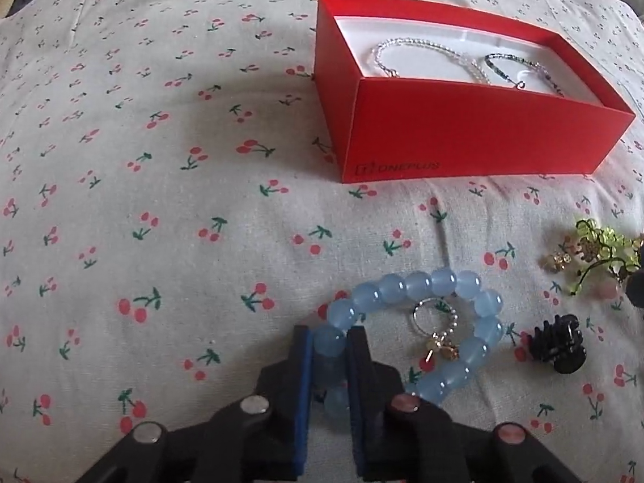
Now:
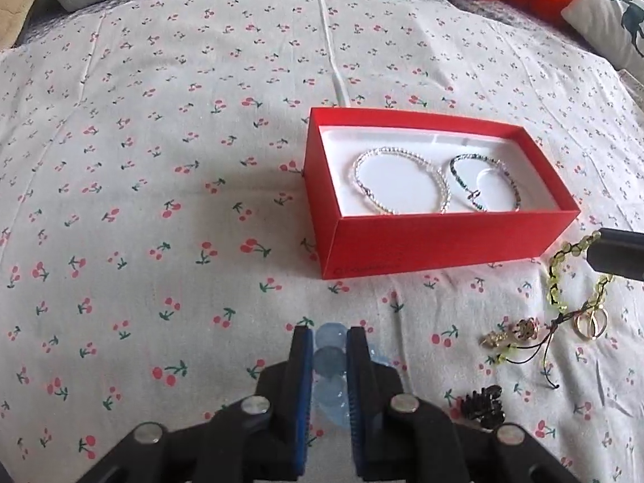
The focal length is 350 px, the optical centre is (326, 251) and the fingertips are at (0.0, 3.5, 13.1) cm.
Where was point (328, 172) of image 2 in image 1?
[345, 47]
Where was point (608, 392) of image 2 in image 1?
out of view
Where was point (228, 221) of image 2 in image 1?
[222, 125]
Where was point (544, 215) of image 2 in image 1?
[596, 110]
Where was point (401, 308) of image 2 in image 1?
[444, 218]
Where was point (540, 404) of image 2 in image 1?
[615, 344]
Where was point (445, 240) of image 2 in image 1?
[489, 129]
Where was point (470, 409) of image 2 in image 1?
[543, 345]
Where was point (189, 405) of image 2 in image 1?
[164, 348]
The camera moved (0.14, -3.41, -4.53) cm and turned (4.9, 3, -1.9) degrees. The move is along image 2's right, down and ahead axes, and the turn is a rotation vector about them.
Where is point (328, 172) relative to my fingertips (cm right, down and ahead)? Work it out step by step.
Same point in image 1: (345, 47)
Lens distortion: too large to triangulate
Estimated depth ≈ 17.5 cm
Right of the camera = (x − centre x) × depth ÷ focal length = (328 − 326) × 17.5 ÷ 350 = 0.1 cm
Down from the camera = (y − centre y) × depth ÷ focal length = (172 − 251) × 17.5 ÷ 350 = -4.0 cm
Offset = (right, down, depth) − fingertips = (0.1, -4.0, 17.5) − (0.0, 3.5, 13.1) = (0.1, -7.5, 4.4) cm
Between the fingers? no
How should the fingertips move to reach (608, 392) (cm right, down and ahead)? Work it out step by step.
Same point in image 1: out of view, so can't triangulate
Estimated depth ≈ 17.0 cm
Right of the camera ≈ 19.8 cm
Down from the camera ≈ 9.9 cm
Offset = (right, down, depth) − fingertips = (19.8, 9.9, 17.0) − (0.0, 3.5, 13.1) = (19.8, 6.4, 3.9) cm
Between the fingers? no
